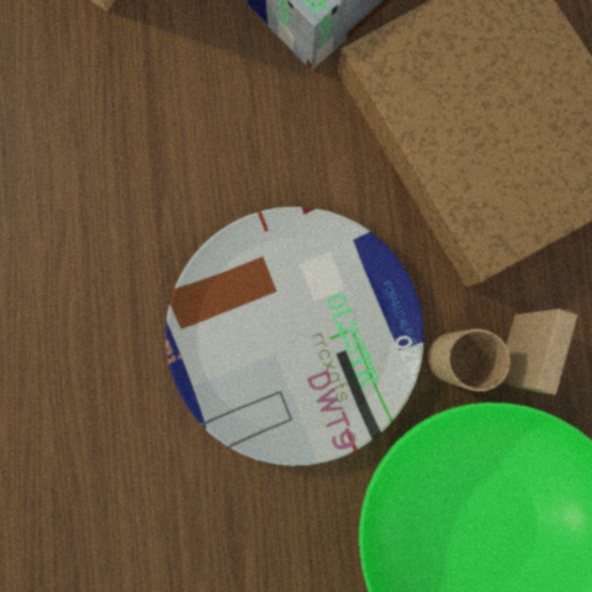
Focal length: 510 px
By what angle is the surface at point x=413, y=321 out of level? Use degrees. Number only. 30
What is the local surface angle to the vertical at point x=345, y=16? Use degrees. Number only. 0
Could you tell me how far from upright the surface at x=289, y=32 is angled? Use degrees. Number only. 0
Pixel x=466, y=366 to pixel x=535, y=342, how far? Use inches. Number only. 2
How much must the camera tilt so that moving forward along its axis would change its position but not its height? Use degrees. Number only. 84
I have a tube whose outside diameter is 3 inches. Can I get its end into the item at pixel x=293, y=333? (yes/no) yes
